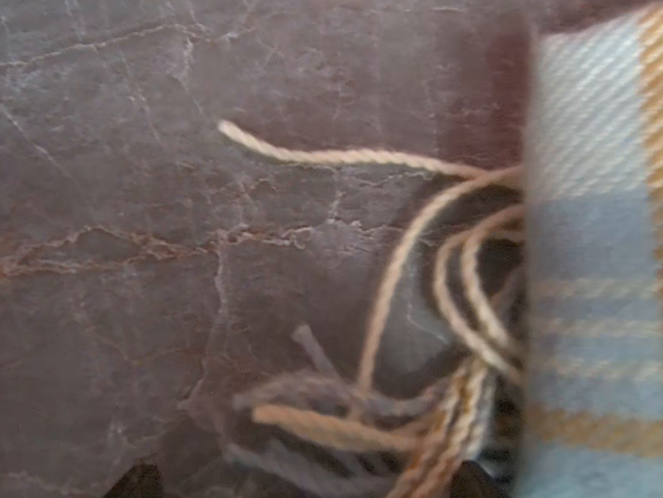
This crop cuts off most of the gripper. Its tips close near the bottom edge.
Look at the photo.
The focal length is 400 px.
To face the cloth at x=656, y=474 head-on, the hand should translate 7cm to the right and 1cm up.
